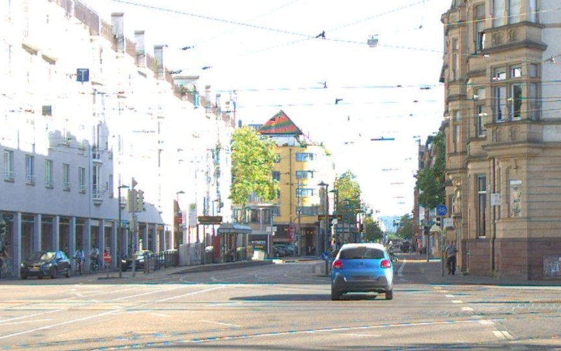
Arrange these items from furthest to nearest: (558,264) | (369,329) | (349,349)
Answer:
(558,264) > (369,329) > (349,349)

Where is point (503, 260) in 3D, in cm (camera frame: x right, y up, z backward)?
(950, -345, -4449)

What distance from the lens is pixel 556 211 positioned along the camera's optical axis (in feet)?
142

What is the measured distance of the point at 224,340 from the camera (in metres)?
17.5

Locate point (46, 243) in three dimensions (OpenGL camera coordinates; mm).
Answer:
(-15797, -4443, -74234)

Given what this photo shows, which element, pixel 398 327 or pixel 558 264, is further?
pixel 558 264

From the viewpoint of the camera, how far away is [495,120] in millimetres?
44826

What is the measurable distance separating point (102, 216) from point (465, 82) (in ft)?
110

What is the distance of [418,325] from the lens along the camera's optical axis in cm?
2010

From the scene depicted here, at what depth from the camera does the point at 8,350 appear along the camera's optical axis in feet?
53.9

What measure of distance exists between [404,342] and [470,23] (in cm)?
3714

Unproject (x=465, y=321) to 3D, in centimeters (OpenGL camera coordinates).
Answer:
(370, -278, -2084)

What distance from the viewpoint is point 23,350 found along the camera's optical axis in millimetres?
16558

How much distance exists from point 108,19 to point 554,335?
211ft

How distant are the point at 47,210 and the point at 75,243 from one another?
587 cm

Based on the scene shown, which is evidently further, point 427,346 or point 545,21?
point 545,21

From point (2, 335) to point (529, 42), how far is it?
1159 inches

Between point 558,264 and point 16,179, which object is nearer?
point 558,264

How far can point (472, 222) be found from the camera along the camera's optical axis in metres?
50.9

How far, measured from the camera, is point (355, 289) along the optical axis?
27807mm

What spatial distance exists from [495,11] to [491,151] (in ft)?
18.9

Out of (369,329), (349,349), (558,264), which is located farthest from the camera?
(558,264)

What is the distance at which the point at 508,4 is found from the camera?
44369mm
